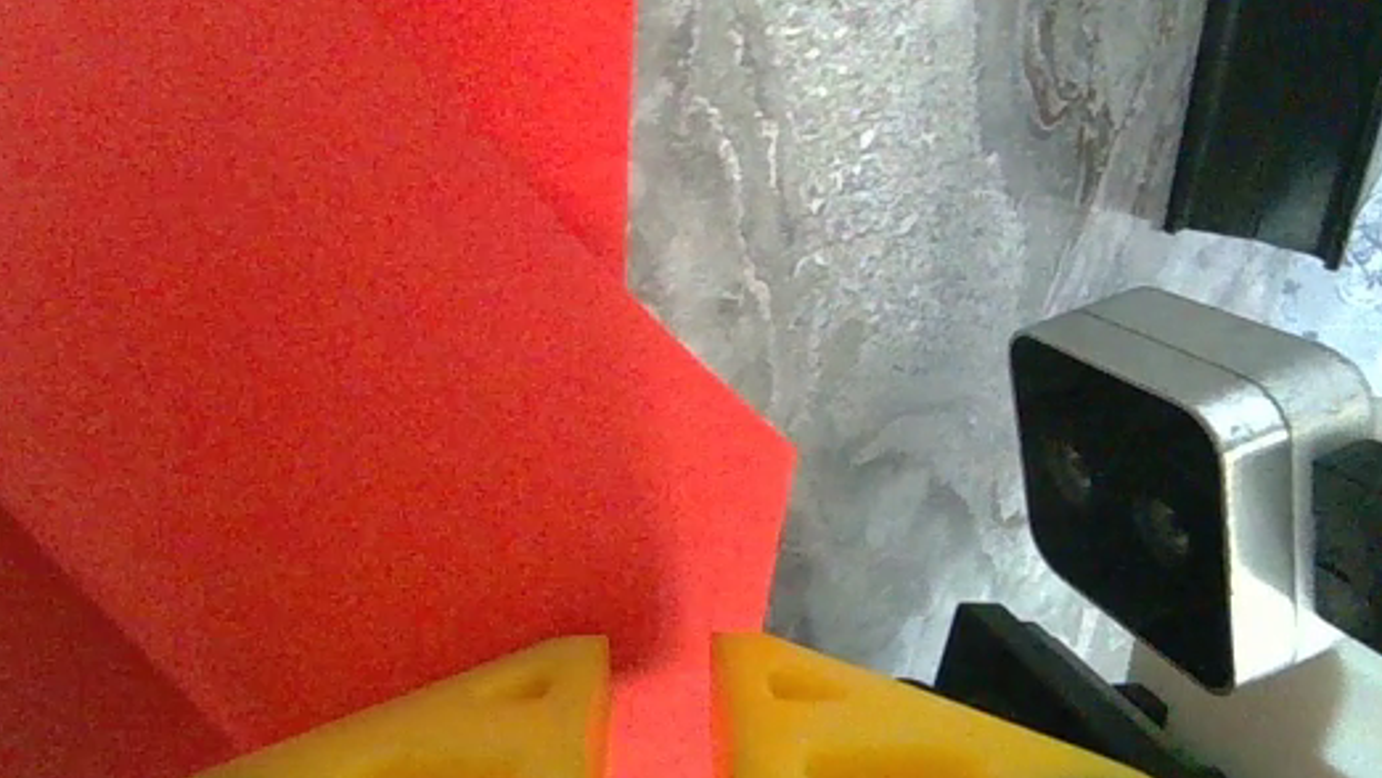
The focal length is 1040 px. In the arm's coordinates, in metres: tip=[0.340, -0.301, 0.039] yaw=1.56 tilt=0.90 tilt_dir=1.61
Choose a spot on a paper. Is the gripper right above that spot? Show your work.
Paper: at (178, 194)
Going straight down, the gripper lands at: (545, 627)
Gap right in the picture ≈ -0.023 m
Gap up in the picture ≈ 0.047 m
Picture right, in the arm's axes = (cos(yaw), sin(yaw)) = (cos(1.56), sin(1.56)) = (0.011, 1.000)
Picture up, in the arm's axes = (-sin(yaw), cos(yaw)) = (-1.000, 0.011)
Move = gap right × picture right + gap up × picture up = -0.023 × (0.011, 1.000) + 0.047 × (-1.000, 0.011) = (-0.047, -0.022) m
Target = tip + move = (0.340, -0.301) + (-0.047, -0.022) = (0.293, -0.323) m
Length of the move = √((-0.047)² + (-0.022)²) = 0.052 m
Lined up (within 0.02 m)? 0.052 ≥ 0.02, so no
